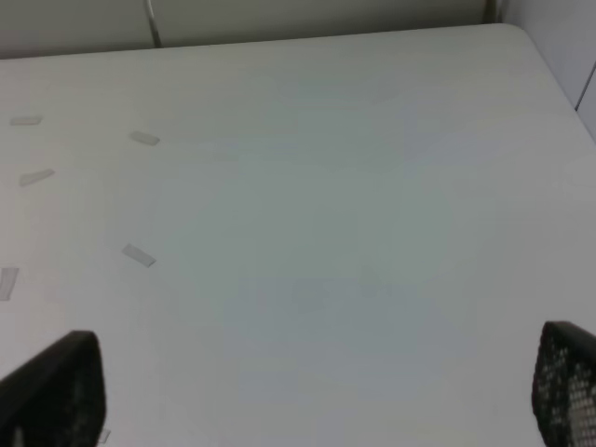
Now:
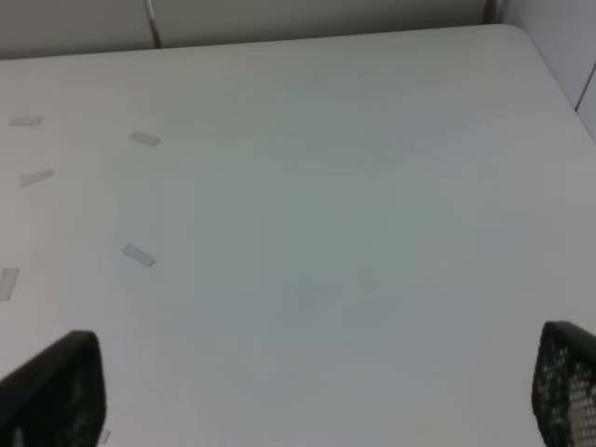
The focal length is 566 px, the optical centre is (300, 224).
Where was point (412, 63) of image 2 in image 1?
[412, 63]
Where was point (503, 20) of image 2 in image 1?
[503, 20]
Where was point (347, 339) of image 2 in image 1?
[348, 339]
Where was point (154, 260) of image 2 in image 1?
[153, 260]
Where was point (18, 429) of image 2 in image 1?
on the gripper
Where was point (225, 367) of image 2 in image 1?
[226, 367]
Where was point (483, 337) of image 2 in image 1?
[484, 337]
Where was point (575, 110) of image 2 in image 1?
[576, 109]
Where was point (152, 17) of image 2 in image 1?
[151, 16]
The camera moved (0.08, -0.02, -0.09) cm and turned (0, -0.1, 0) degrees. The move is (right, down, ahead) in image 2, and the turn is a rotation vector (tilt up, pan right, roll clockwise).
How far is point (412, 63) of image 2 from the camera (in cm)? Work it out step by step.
Same point in image 1: (412, 63)
Lens distortion: small
Corrected for the turn = (412, 63) rotated by (0, 0.1, 0) degrees = (413, 63)
Parallax in x = 413 - 412 = 1 px, too small to triangulate
Depth by eye ≈ 58.8 cm
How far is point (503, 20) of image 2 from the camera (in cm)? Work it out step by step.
Same point in image 1: (503, 20)
Lens distortion: small
Corrected for the turn = (503, 20) rotated by (0, 0.1, 0) degrees = (504, 20)
Parallax in x = 504 - 503 = 1 px, too small to triangulate
Depth by eye ≈ 66.7 cm
